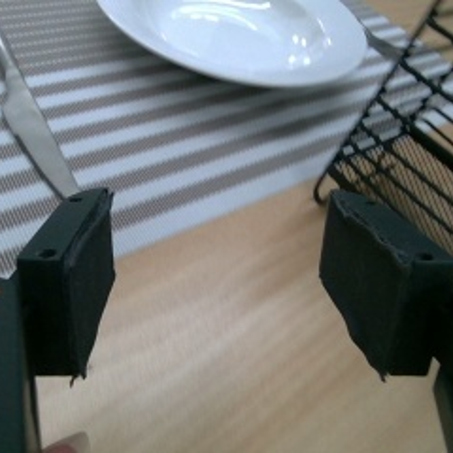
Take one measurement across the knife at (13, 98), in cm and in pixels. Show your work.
True span ≈ 1.9 cm
Edges: (2, 104), (29, 91)
Span in the image = √((29 − 2)² + (104 − 91)²) = 30 px
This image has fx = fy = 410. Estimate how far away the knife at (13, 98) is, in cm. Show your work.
Distance = focal length × true span / span in the image = 410 × 1.9 / 30 = 26.0 cm
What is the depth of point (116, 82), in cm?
27.9
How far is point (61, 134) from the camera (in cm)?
23.9
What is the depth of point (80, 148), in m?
0.235
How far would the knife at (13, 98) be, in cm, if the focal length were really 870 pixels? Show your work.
Distance = focal length × true span / span in the image = 870 × 1.9 / 30 = 55.1 cm
